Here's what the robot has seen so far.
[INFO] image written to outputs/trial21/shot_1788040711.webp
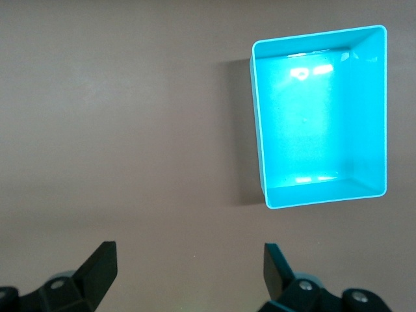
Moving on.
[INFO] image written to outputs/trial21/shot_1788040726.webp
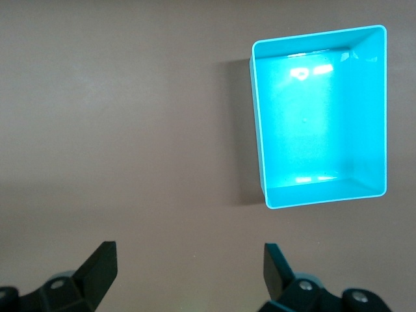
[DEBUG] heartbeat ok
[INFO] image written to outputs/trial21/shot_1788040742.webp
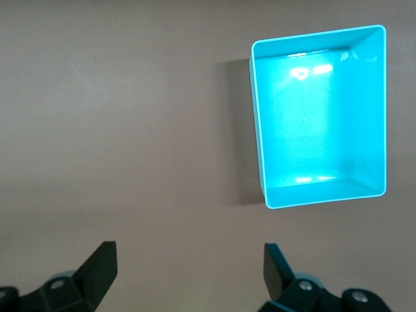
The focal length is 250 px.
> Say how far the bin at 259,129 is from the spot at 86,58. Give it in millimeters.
~412 mm
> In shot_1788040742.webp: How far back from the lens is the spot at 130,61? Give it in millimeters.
~556 mm
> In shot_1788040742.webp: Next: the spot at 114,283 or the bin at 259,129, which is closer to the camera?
the bin at 259,129
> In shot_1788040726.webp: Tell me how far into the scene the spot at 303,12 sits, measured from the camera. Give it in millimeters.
~537 mm
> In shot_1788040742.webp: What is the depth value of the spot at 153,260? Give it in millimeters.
~635 mm
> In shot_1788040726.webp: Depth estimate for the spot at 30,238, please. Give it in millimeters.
~628 mm
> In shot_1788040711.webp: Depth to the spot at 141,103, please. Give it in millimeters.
~572 mm
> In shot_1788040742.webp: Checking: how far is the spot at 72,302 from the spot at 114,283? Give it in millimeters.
~649 mm
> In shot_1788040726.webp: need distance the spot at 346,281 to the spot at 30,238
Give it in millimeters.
~813 mm
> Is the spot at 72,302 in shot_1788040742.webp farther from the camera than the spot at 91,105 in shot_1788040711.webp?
no
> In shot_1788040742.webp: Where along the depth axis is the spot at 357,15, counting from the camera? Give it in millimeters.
~537 mm
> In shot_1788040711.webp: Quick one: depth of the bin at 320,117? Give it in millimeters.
~574 mm
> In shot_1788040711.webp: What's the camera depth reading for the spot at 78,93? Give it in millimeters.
~569 mm
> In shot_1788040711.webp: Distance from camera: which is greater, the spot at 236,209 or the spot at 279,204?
the spot at 236,209
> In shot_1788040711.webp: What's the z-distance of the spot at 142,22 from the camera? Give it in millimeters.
~543 mm
